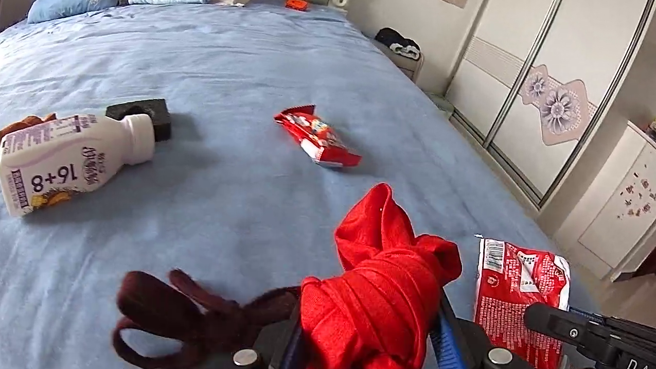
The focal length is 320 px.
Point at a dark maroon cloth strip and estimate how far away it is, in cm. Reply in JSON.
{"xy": [181, 318], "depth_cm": 11.4}
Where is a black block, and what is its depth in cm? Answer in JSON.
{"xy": [161, 119], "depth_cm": 22.6}
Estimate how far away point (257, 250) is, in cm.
18.0
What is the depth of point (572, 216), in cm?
139.1
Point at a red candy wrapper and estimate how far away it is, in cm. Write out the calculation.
Position in the image: (320, 138)
Edges: (304, 151), (331, 126)
Size in pixels = √((331 − 304)² + (151 − 126)²) = 37 px
Physical size ≈ 3.3 cm
Depth = focal length × physical size / size in pixels = 320 × 3.3 / 37 = 28.5 cm
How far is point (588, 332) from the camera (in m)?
0.127
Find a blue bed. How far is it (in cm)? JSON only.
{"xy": [217, 235], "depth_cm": 17.7}
